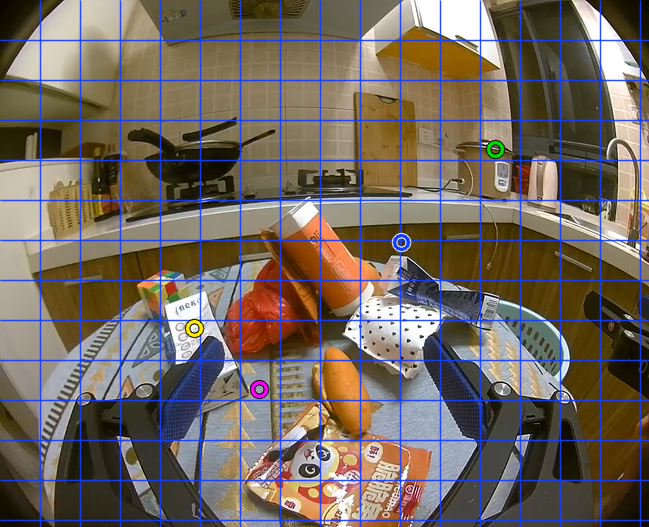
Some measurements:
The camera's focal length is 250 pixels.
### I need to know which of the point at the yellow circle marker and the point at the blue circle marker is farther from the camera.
The point at the blue circle marker is farther.

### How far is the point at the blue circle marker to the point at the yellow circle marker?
About 0.480 meters apart.

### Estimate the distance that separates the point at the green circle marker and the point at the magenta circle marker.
They're about 1.075 meters apart.

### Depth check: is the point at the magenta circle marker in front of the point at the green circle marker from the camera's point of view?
Yep.

